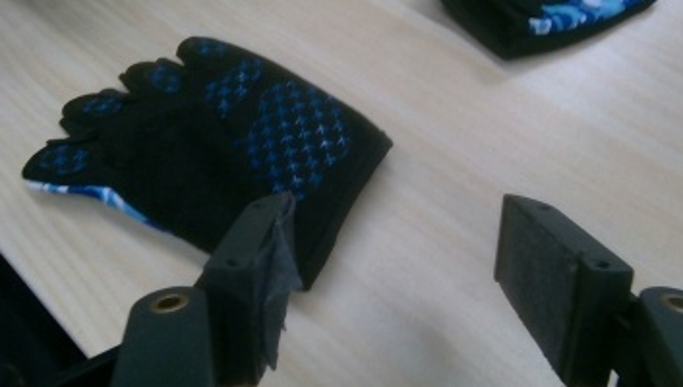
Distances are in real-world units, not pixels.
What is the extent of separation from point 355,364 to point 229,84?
0.115 metres

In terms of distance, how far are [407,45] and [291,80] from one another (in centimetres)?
6.8

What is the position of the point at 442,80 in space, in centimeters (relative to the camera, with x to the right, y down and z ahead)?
(4.6, -5.2, 19.0)

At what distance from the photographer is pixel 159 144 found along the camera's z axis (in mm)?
154

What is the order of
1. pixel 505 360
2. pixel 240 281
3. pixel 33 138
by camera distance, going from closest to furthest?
pixel 240 281 < pixel 505 360 < pixel 33 138

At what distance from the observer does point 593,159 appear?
0.553ft

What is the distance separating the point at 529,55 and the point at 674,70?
0.070m

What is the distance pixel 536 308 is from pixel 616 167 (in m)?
0.117

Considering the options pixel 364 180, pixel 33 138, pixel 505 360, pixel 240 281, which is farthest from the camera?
pixel 33 138

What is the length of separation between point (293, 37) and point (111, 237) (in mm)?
120

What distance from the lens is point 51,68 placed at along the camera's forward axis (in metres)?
0.192

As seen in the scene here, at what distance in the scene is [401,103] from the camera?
18.3 cm

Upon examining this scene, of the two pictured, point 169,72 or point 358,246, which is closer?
point 358,246

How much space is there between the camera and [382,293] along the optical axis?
141 mm

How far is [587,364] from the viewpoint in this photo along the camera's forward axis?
7.0 cm

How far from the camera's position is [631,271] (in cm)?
6.5

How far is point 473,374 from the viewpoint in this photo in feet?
0.419

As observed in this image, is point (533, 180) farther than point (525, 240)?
Yes

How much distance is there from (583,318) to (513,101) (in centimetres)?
13.6

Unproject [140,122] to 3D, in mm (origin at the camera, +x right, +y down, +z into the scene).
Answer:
(-76, -27, 161)

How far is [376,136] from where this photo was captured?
6.12 inches

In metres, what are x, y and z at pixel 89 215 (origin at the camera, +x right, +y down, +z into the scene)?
(-0.091, 0.008, 0.155)

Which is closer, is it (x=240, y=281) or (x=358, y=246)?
(x=240, y=281)
